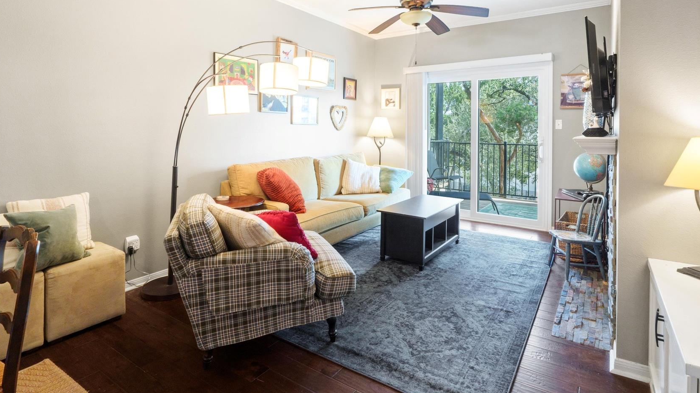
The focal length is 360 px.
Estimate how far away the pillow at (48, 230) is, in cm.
227.7
